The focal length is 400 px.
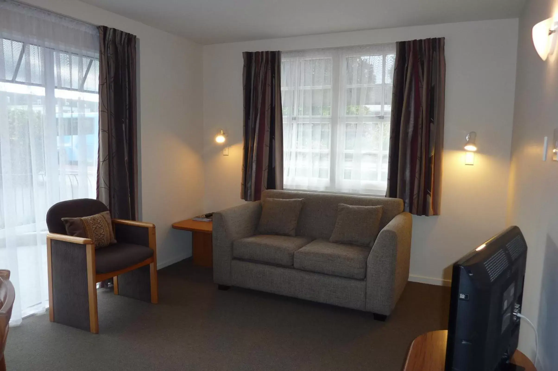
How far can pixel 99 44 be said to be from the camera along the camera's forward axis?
3.62 metres

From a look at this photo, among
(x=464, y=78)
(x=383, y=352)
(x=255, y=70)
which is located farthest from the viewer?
(x=255, y=70)

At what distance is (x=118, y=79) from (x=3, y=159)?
49.6 inches

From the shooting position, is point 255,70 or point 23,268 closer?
point 23,268

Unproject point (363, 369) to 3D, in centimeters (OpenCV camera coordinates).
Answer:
(54, 117, 257)

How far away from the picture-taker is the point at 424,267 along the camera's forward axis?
4180mm

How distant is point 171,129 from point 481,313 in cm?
399

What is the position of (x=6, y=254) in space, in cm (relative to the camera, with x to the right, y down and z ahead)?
(-205, 52, 304)

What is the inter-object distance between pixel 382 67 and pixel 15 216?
354 centimetres

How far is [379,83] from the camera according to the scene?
4145 millimetres

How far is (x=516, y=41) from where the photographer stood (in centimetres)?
366

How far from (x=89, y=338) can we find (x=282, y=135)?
2729mm

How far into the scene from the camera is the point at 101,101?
3.62 metres

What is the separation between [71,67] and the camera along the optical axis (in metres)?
3.44

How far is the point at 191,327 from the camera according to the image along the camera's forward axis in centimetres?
309

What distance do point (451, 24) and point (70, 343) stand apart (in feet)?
13.7

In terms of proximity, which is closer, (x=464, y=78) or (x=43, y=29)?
(x=43, y=29)

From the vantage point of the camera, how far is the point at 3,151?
2982 mm

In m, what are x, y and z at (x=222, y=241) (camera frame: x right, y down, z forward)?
(-0.53, 0.52, 3.75)

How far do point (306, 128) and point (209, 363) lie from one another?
271 cm

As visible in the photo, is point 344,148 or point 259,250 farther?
point 344,148

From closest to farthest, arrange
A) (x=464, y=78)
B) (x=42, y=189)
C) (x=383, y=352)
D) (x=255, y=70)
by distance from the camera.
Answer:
(x=383, y=352), (x=42, y=189), (x=464, y=78), (x=255, y=70)

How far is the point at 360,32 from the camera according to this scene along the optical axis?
4188 millimetres
